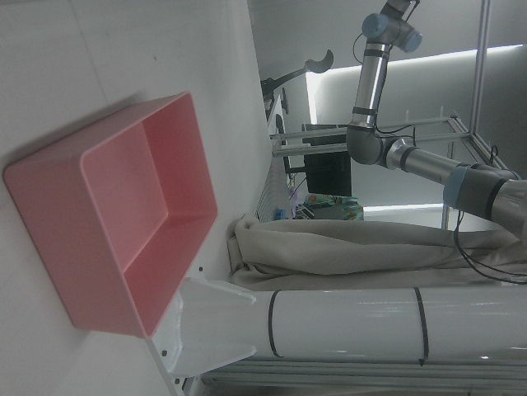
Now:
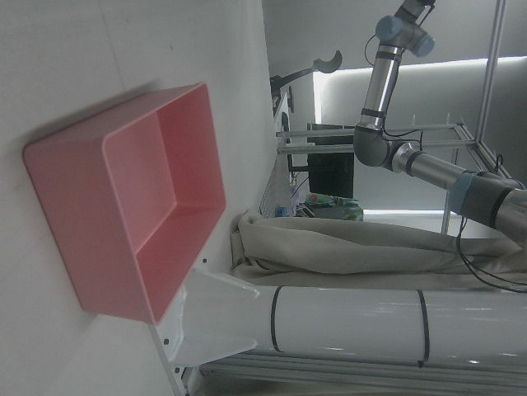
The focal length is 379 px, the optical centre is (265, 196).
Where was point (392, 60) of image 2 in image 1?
[380, 57]
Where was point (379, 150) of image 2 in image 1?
[372, 148]
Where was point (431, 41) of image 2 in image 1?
[418, 36]
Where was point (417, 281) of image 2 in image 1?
[416, 278]
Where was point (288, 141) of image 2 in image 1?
[283, 143]
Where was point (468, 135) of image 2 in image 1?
[462, 128]
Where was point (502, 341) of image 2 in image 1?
[502, 335]
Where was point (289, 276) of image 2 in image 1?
[288, 280]
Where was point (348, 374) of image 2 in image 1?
[351, 376]
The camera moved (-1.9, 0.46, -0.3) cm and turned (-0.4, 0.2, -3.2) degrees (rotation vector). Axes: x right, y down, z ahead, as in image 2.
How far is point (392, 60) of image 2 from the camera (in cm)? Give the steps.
In image 1: (380, 57)
Lens distortion: small
Corrected for the turn = (380, 57) rotated by (0.4, -0.2, 3.2) degrees = (387, 61)
Shift in x = 387 − 392 = -5 px, too small to triangulate
Depth by eye ≈ 123.3 cm
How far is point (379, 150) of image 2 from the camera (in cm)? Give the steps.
In image 1: (372, 148)
Lens distortion: small
Corrected for the turn = (372, 148) rotated by (0.4, -0.2, 3.2) degrees = (373, 151)
Shift in x = 373 − 379 = -6 px, too small to triangulate
Depth by eye ≈ 131.1 cm
